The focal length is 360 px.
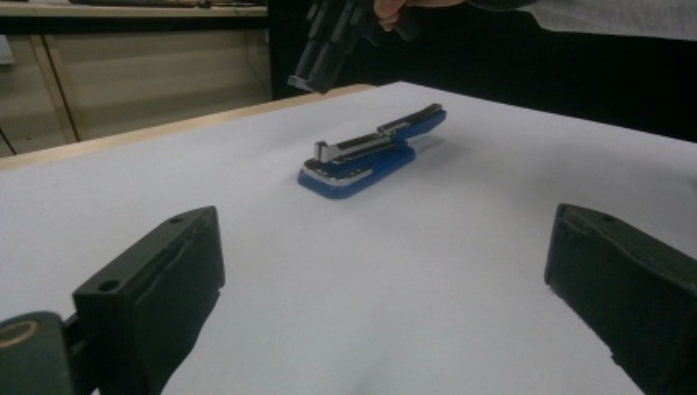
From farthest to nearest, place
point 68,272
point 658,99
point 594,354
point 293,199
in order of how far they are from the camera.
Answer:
1. point 658,99
2. point 293,199
3. point 68,272
4. point 594,354

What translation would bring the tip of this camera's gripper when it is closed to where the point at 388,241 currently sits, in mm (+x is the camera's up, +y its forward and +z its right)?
(-25, 144, 19)

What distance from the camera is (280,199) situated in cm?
29.7

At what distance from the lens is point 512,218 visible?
0.972 feet

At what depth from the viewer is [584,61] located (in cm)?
75.9

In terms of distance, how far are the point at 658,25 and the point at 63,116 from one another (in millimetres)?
1752

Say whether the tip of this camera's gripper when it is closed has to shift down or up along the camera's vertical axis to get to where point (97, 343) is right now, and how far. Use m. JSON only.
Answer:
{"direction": "down", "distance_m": 0.017}

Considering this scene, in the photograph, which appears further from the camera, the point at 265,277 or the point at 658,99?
the point at 658,99

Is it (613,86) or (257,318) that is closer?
(257,318)

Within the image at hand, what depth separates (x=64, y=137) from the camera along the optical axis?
4.614 ft

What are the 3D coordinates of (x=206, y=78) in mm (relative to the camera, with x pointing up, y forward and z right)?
(561, 1677, -664)

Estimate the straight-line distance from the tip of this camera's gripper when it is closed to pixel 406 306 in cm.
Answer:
10.9

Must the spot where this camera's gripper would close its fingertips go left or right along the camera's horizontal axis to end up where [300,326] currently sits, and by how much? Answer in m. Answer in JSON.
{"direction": "left", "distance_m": 0.035}

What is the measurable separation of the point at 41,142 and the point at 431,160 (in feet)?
5.29

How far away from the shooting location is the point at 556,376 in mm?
170

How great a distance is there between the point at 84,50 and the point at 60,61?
9.3cm

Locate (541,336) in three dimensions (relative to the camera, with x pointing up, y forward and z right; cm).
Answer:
(-7.5, 19.0, 10.5)

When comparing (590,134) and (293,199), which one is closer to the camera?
(293,199)

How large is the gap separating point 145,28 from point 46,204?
4.869ft

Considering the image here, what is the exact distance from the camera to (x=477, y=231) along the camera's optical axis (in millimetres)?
275

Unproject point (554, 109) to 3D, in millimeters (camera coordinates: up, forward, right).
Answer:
(202, 817, 481)

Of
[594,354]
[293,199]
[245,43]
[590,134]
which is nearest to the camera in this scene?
[594,354]

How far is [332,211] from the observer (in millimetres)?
287

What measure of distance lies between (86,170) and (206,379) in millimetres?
263

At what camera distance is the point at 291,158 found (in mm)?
372

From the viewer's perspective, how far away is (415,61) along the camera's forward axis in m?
1.03

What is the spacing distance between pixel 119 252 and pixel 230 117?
292 mm
